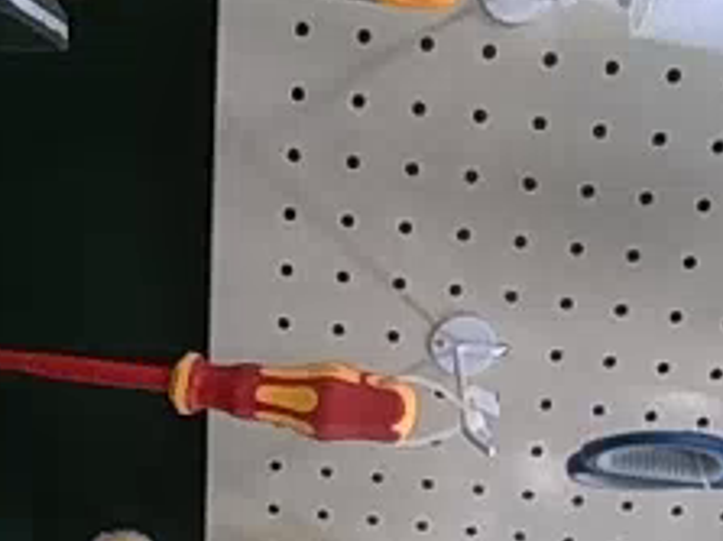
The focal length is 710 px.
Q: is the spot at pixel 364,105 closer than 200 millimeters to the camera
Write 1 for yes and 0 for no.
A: 0
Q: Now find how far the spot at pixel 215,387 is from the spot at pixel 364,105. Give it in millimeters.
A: about 150 millimeters
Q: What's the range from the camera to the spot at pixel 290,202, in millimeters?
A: about 358 millimeters
